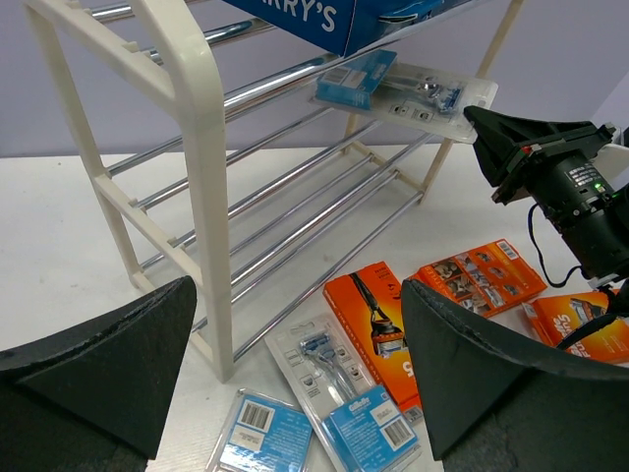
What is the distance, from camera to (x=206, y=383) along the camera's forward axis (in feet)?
1.442

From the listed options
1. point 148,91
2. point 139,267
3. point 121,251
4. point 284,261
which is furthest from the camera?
point 284,261

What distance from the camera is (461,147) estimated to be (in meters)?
0.809

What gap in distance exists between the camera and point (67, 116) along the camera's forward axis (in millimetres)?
308

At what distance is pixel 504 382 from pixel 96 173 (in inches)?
14.80

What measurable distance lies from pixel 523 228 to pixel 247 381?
53.9 cm

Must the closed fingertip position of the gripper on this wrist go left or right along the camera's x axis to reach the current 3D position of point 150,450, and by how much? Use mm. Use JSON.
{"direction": "left", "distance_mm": 41}

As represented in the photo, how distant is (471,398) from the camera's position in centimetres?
8.6

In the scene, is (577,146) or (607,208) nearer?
(607,208)

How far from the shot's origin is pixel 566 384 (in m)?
0.055

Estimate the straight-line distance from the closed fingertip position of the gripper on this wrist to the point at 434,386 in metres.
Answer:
0.061

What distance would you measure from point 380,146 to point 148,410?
2.425 ft

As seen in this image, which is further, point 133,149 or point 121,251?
point 133,149

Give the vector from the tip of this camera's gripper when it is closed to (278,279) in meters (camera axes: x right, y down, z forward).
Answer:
(-0.042, 0.038, 0.393)

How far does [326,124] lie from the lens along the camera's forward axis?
0.708 metres

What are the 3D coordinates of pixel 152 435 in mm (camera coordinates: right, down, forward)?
(-46, 56, 109)

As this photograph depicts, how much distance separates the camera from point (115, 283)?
0.502 metres

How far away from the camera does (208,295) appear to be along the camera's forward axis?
303 millimetres

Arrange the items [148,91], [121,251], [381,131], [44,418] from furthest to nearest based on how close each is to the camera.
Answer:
1. [381,131]
2. [121,251]
3. [148,91]
4. [44,418]

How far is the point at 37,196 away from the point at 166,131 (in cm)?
21.7

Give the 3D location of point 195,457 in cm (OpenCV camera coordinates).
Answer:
(-12.0, 22.2, 39.2)

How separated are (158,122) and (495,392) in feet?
2.179

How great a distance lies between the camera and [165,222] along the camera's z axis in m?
0.575

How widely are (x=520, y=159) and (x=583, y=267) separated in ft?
0.369

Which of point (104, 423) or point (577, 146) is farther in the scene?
point (577, 146)

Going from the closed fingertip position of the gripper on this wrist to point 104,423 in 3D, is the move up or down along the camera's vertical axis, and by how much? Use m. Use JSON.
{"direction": "down", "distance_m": 0.023}

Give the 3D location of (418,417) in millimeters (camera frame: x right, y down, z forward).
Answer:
(120, 200, 435)
